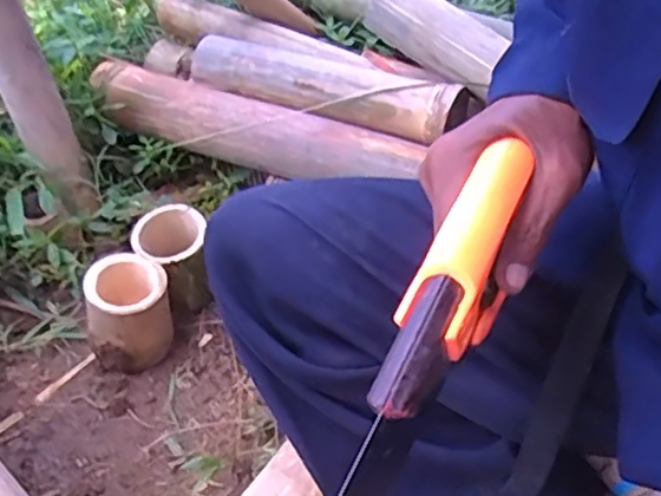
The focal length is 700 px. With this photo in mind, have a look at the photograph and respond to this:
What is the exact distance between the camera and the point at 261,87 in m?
0.842

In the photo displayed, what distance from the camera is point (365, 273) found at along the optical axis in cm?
51.0

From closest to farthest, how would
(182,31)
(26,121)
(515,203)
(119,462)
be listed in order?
(515,203), (119,462), (26,121), (182,31)

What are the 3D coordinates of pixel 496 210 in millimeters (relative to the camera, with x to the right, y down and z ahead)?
(79, -18, 329)

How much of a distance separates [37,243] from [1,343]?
0.375 feet

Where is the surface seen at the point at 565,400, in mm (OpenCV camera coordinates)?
(149, 97, 437)

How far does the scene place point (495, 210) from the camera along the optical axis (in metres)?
0.329

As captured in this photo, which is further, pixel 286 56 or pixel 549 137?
pixel 286 56

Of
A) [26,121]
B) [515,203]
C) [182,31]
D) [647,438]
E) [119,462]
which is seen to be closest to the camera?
[515,203]

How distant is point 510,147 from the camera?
338mm

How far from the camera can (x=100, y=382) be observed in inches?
29.85

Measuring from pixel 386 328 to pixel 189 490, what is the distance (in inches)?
11.34

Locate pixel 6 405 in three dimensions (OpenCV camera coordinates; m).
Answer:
(-0.332, 0.162, 0.743)

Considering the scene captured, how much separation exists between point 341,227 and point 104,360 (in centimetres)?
36.3

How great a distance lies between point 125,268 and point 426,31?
42.4 cm

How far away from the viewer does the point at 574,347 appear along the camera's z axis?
0.427 meters

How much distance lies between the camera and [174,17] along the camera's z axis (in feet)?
3.067

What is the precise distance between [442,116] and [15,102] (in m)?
0.450

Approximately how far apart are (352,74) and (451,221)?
522mm

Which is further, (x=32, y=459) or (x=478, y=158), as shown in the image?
(x=32, y=459)

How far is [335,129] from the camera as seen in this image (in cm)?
79.5

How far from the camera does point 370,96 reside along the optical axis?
0.788m

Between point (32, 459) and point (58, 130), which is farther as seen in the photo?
point (58, 130)
